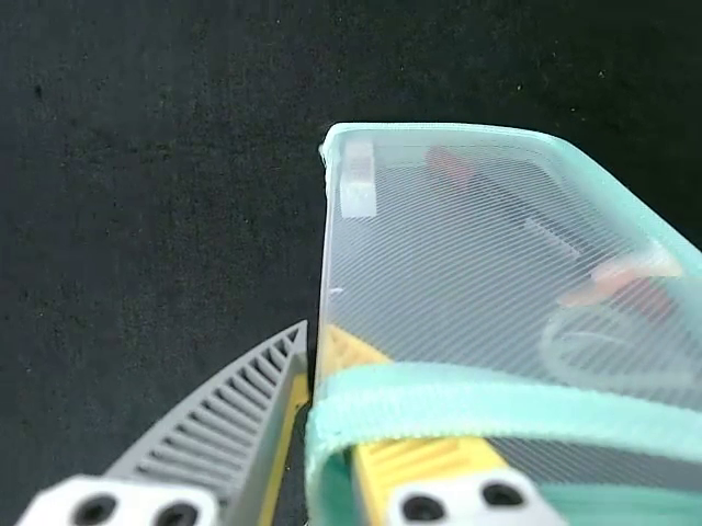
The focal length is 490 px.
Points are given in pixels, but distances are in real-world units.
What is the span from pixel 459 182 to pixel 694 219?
0.133 m

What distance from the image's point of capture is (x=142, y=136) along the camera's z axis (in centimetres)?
31.1

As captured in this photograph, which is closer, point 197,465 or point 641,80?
point 197,465

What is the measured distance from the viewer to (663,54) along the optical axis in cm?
27.7

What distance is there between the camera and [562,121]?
0.281 m

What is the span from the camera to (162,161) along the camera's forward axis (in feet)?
1.011

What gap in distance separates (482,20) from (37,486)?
390 millimetres

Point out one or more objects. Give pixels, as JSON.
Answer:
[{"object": "pouch", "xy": [472, 308]}]

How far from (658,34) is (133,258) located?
1.092 feet

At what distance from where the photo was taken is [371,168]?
0.267 meters

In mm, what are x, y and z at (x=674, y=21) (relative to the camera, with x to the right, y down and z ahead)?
(183, -132, 277)

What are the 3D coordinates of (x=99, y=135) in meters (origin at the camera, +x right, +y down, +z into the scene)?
(-0.158, -0.077, 0.314)

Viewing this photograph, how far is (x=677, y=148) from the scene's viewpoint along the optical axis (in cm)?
27.3

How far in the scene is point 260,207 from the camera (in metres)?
0.299

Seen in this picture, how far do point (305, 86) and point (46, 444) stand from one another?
27.2cm

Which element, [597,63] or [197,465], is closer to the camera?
[197,465]

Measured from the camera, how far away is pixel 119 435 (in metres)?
0.302
